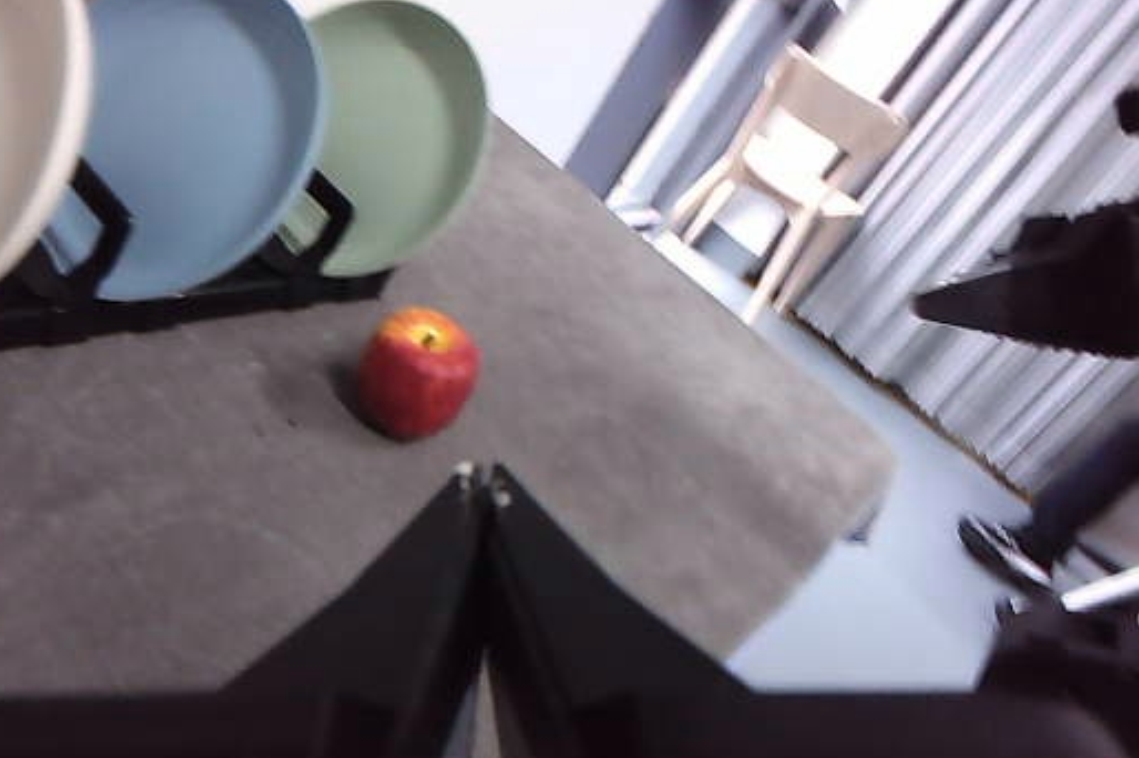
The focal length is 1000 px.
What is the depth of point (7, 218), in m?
0.437
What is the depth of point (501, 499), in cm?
11.9
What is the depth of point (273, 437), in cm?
54.9
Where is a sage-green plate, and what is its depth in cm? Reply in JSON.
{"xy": [404, 83], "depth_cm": 70.5}
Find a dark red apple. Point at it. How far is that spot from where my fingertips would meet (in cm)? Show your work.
Where the fingertips would meet: pixel (481, 499), depth ≈ 13.3 cm
Dark red apple: pixel (417, 371), depth ≈ 57.0 cm
Ahead = object depth − fingertip depth = 57.0 − 13.3 = 43.7 cm
Right of the fingertips ≈ -3.6 cm
Down from the fingertips ≈ 1.6 cm
Total distance = √(ahead² + right² + down²) = √(43.7² + (-3.6)² + 1.6²) = 43.9 cm
